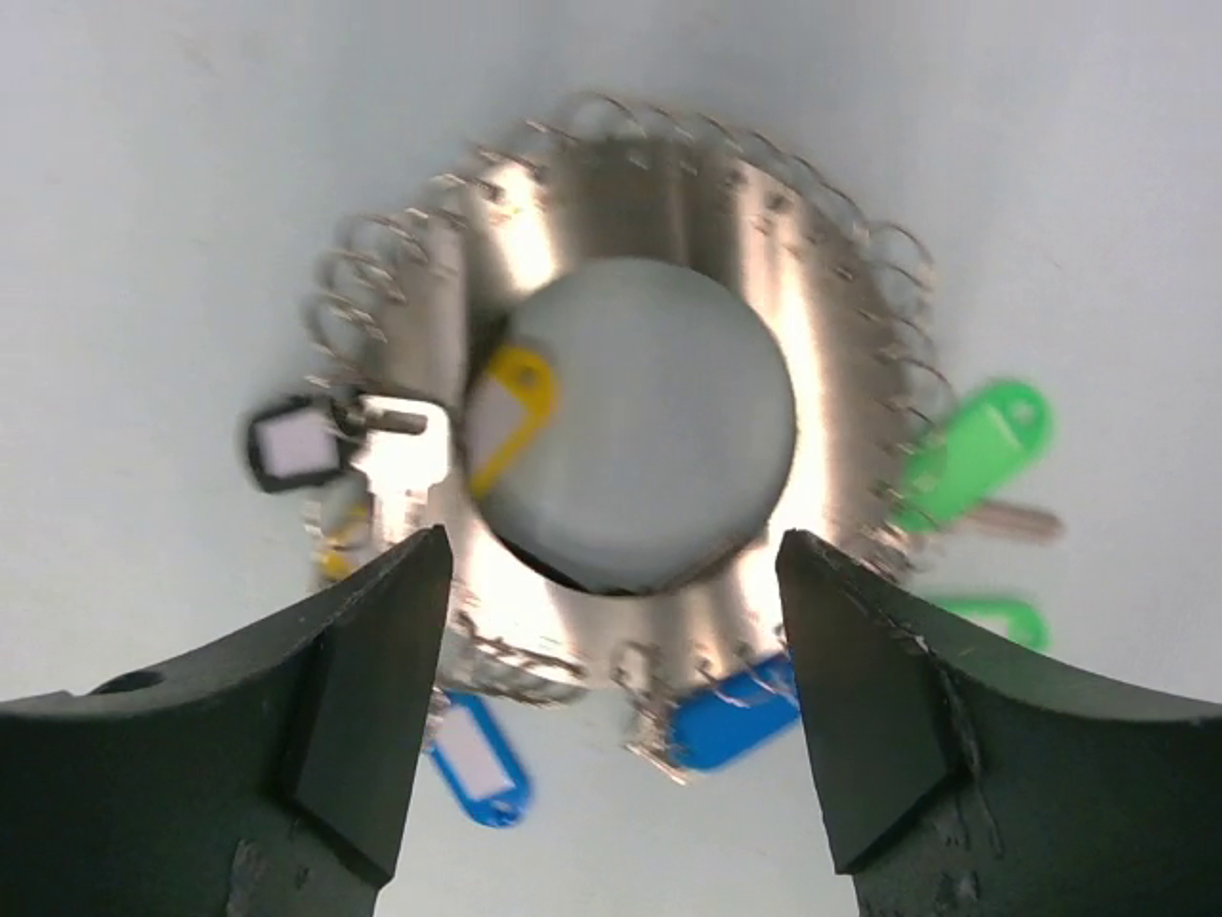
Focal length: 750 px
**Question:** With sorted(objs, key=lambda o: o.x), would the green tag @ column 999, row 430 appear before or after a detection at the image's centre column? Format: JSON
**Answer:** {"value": "after"}

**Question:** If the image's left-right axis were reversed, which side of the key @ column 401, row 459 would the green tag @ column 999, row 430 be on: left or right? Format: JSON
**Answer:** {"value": "left"}

